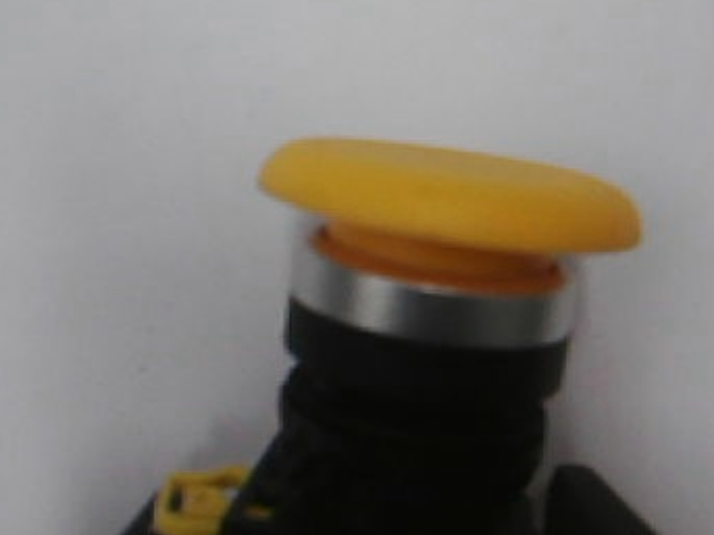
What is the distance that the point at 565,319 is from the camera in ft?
0.362

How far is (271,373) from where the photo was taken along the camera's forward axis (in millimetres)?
131

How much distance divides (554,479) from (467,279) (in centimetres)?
2.8

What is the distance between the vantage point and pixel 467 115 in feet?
0.419

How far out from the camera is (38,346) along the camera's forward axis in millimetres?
131

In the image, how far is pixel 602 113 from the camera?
12.8 cm

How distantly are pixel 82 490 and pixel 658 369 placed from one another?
0.076 metres

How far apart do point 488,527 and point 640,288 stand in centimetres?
4.3

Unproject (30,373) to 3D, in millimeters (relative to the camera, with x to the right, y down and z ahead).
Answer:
(-42, 14, 132)

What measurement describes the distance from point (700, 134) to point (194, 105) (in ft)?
0.207

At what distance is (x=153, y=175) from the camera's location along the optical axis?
0.129m

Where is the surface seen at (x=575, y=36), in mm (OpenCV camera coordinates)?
(27, -28, 127)

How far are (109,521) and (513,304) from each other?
6.6 cm

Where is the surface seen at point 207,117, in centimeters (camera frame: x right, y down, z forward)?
(-1.9, -1.9, 12.8)

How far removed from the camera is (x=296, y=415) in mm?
103

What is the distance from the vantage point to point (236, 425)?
132 millimetres

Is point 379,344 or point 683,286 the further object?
point 683,286

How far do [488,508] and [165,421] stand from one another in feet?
0.159

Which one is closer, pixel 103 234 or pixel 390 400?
pixel 390 400

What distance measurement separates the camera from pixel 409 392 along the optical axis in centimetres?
9.9
